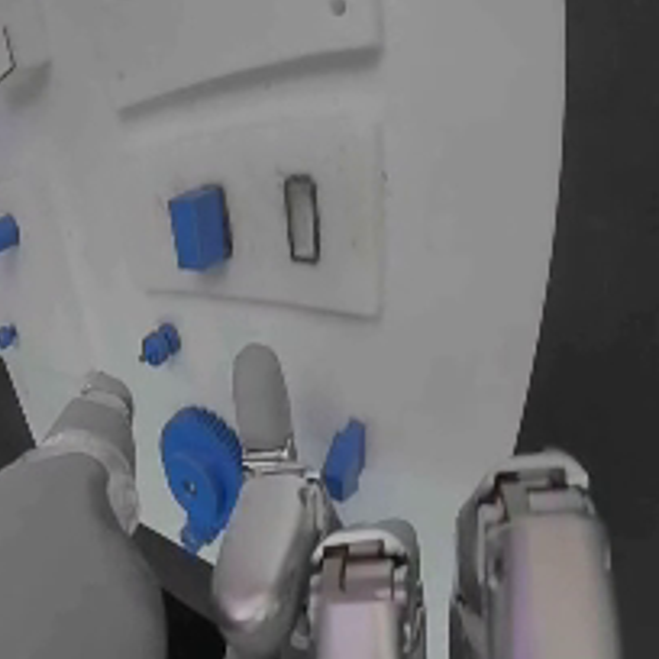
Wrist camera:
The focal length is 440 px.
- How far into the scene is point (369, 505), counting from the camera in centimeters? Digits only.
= 18.8
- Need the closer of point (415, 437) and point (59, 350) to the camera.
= point (415, 437)
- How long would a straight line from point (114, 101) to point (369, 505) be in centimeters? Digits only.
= 17.6
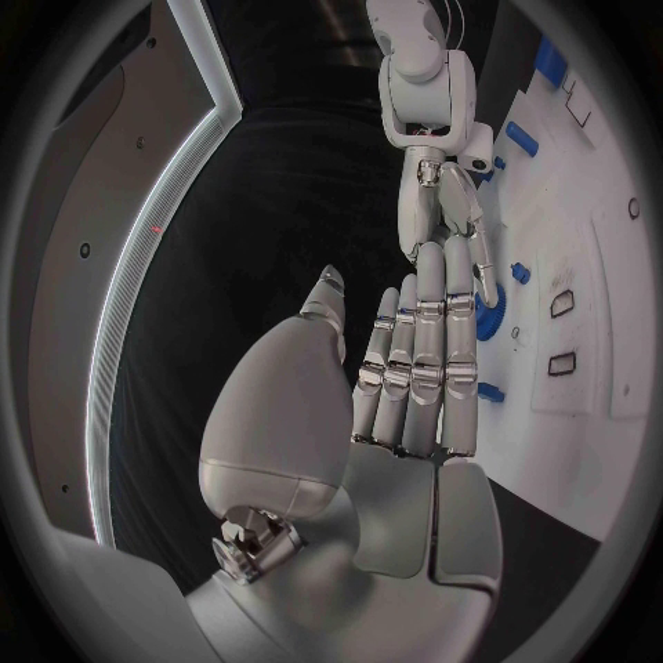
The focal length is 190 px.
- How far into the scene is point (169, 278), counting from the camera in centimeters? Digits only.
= 82.5
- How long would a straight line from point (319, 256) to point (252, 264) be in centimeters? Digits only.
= 29.7
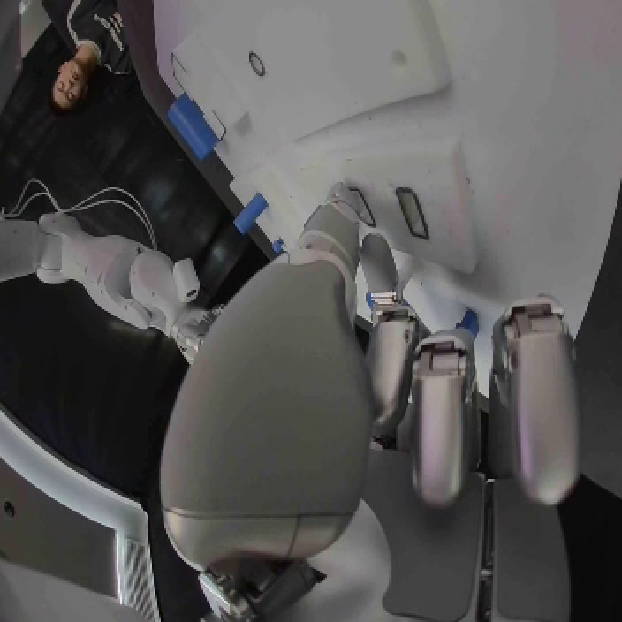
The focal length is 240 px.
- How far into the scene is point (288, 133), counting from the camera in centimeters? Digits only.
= 12.7
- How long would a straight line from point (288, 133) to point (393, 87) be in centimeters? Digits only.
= 8.2
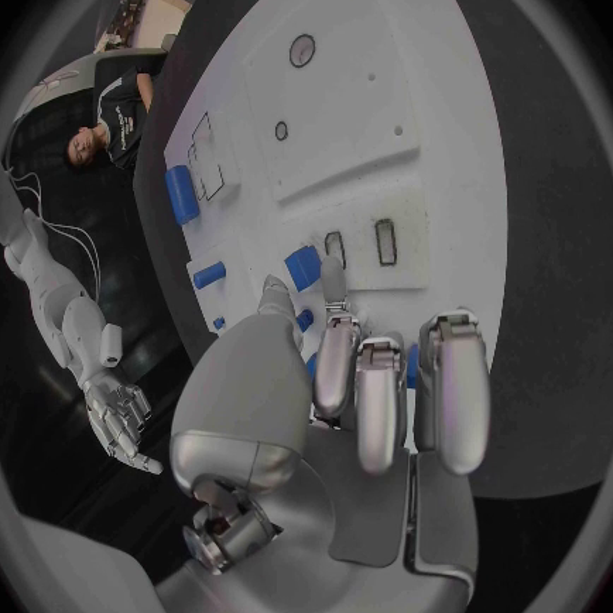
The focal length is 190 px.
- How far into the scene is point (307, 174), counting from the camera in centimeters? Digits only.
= 12.6
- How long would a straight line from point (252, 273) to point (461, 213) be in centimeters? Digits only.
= 19.9
